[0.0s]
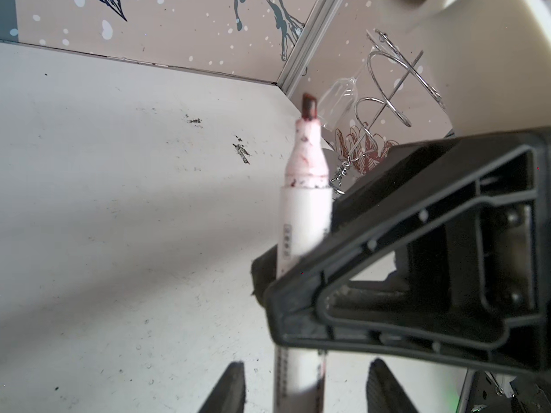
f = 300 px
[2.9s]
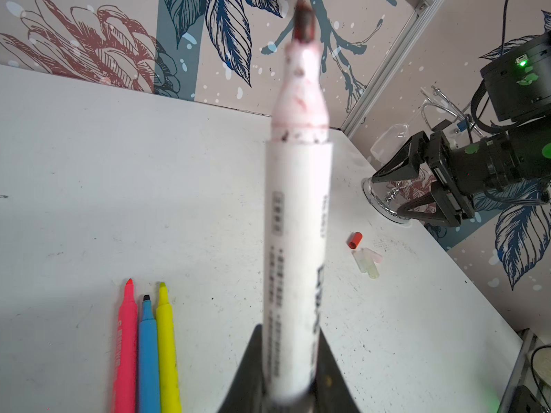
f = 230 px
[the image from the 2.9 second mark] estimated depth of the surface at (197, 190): 37.3 centimetres.
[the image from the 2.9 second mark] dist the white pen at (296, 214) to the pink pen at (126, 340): 23.7 centimetres.
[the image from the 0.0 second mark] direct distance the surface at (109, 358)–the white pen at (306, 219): 25.0 centimetres.
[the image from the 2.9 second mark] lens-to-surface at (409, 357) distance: 33.8 centimetres.
